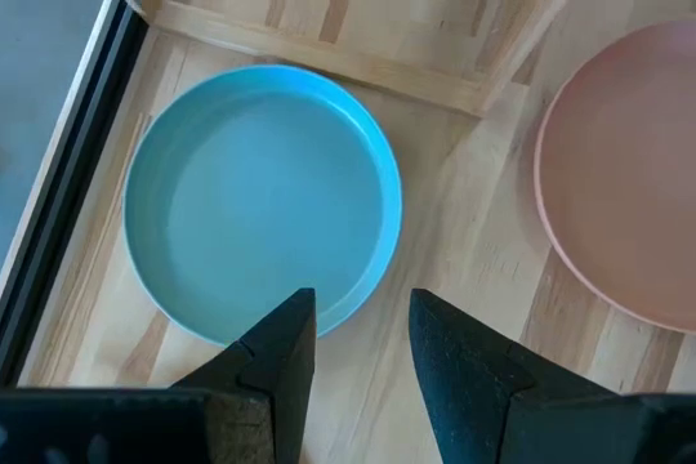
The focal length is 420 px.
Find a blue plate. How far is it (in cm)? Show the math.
Pixel: (262, 210)
Edges: (123, 218), (401, 188)
Size in the image = sqrt((401 - 123)^2 + (218 - 188)^2) = 280 px
Physical size: about 18.8 cm
Depth = focal length * physical size / size in the image = 420 * 18.8 / 280 = 28.2 cm
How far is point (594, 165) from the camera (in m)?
0.262
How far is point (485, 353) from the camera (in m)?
0.071
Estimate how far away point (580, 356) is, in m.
0.256
